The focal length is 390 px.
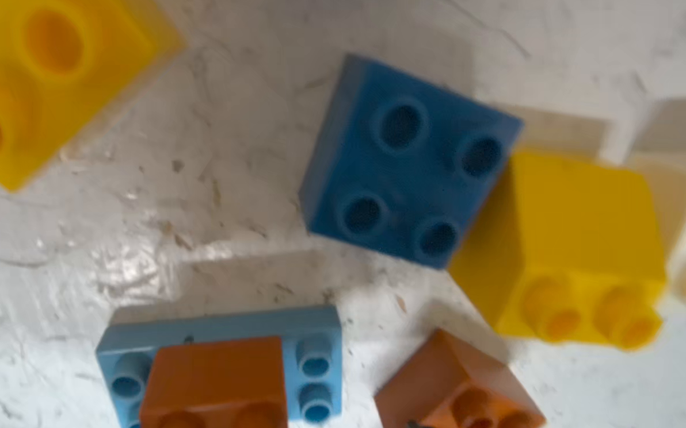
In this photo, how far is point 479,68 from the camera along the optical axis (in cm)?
9.7

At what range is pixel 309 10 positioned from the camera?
0.273 feet

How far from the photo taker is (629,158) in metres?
0.12

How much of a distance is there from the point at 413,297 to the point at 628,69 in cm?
7.2

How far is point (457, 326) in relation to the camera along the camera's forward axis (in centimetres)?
12.5

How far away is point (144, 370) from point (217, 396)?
0.086 feet

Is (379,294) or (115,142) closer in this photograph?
(115,142)

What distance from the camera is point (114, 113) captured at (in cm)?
8.0

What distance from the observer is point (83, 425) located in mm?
106

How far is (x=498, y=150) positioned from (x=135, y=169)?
77 mm

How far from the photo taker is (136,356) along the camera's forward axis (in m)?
0.09

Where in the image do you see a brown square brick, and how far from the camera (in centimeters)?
(220, 407), 7.8 centimeters

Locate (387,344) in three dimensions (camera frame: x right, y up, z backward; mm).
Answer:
(13, -38, -122)

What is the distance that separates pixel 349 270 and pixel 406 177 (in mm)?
40

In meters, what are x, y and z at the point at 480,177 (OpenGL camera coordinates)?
(0.024, 0.006, -0.078)

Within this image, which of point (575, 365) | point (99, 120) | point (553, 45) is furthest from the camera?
point (575, 365)

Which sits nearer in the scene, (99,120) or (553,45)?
(99,120)

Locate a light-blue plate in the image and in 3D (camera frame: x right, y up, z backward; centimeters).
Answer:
(314, 371), at (-0.8, -3.9, -10.1)

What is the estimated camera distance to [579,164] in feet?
0.32
